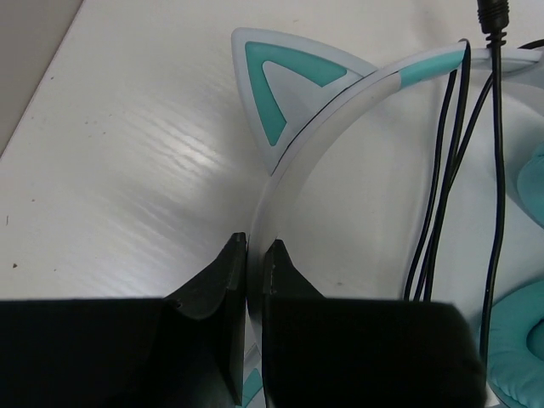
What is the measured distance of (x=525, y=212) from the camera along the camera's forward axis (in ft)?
0.56

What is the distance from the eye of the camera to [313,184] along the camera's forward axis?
0.523ft

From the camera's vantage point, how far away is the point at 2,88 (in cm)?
12.6

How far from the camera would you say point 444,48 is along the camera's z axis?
116mm

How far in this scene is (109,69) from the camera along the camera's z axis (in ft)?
0.47

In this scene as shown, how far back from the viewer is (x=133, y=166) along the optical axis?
0.15 metres

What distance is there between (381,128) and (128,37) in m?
0.12

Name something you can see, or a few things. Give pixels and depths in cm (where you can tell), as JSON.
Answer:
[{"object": "teal earcup", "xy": [518, 357], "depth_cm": 15.1}, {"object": "thin black cable", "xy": [497, 153]}, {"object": "white-and-teal cat-ear headband", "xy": [340, 93], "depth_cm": 11.8}]

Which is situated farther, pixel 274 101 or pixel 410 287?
pixel 410 287

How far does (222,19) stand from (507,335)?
198mm

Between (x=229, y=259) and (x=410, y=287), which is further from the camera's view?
(x=410, y=287)

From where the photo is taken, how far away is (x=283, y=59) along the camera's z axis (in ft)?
0.38

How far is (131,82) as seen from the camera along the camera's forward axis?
0.476 feet

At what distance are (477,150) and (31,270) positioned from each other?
0.728 feet

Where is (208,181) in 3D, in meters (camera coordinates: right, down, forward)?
(-0.029, -0.012, 0.155)

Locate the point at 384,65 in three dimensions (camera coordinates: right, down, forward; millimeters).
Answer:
(52, -65, 153)

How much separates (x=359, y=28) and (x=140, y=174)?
11.9 cm
